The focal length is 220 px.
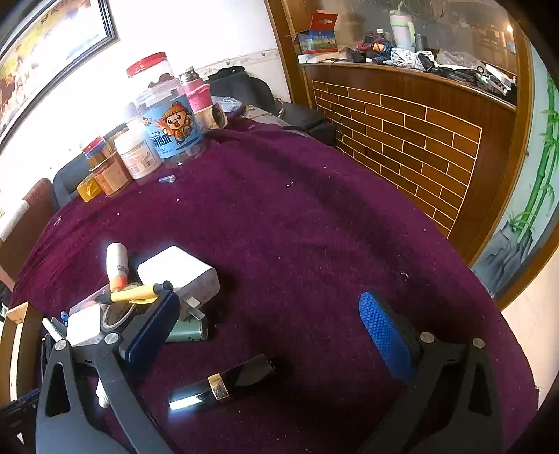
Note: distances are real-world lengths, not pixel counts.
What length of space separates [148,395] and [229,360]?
75mm

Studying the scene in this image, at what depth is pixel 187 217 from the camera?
0.800 feet

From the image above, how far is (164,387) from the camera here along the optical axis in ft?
0.363

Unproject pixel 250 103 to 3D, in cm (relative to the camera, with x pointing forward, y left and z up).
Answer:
(121.5, 11.3, 81.2)

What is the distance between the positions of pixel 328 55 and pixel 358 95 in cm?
34.6

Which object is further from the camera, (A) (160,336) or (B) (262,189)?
(B) (262,189)

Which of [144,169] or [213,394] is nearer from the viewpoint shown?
[213,394]

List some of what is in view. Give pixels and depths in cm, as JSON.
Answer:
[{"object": "green lighter", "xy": [185, 332], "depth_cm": 13.1}, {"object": "charger", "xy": [178, 276], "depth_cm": 14.3}, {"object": "brick-faced counter", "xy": [402, 133], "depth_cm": 59.2}]

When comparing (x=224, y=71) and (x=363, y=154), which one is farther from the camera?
(x=224, y=71)

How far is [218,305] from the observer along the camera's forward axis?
15.4 centimetres

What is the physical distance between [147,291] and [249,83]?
1473mm

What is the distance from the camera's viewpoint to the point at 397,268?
137 mm

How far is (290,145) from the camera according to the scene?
266 mm

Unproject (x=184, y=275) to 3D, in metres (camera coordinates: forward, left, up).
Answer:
(0.144, 0.060, -0.032)

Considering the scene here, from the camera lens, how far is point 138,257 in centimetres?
21.4

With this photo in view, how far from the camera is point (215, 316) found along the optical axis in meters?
0.148

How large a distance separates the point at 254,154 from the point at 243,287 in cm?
20.6

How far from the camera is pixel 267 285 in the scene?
0.157 metres
